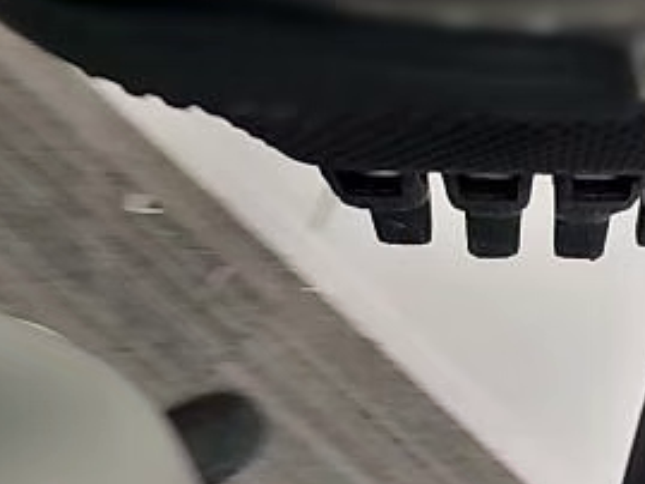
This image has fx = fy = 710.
farther from camera: the point at (322, 288) or the point at (442, 128)?
A) the point at (442, 128)
B) the point at (322, 288)

B

Roughly how far is the point at (200, 140) from the point at (250, 216) in the actual scene?
A) 5.2 inches
B) 3.0 inches

B

Please estimate how far the point at (269, 226) lies from the point at (5, 259).
A) 4.3 inches
B) 7.7 inches

B

Give me the depth of the point at (269, 226).
A) 17.8 inches
B) 25.3 inches
C) 12.6 inches
D) 35.8 inches

B

Quick one: depth of the point at (5, 259)?
A) 14.2 inches
B) 25.3 inches

B

Q: distance between the point at (322, 288) and the point at (442, 128)?
A) 10.6 inches
B) 23.2 inches

B

Would you say the point at (418, 341) sits under 60 inches away from the camera?
A) Yes
B) No

A

Tell me the distance from the camera to the point at (250, 216).
A) 6.1 inches
B) 12.5 inches
C) 25.7 inches

C

